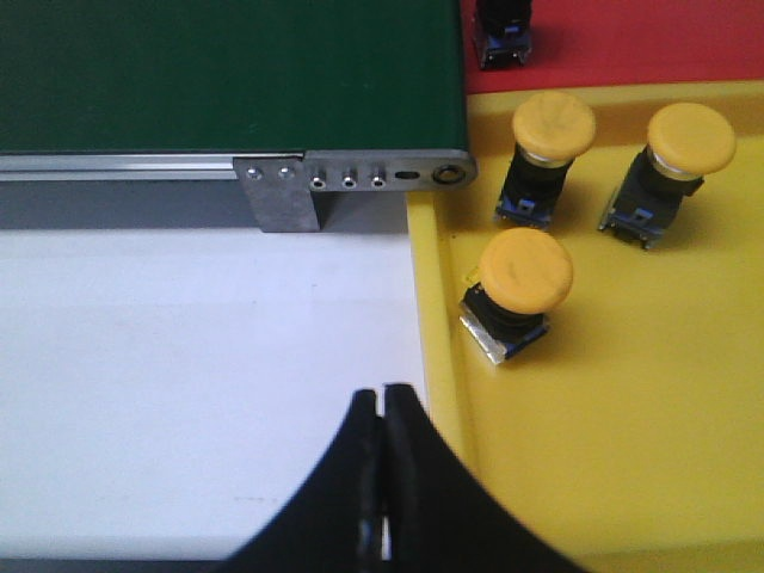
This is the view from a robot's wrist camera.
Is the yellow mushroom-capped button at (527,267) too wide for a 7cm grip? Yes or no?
No
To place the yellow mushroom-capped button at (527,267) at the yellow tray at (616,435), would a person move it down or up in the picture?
down
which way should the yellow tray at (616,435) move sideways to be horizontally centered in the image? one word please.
left
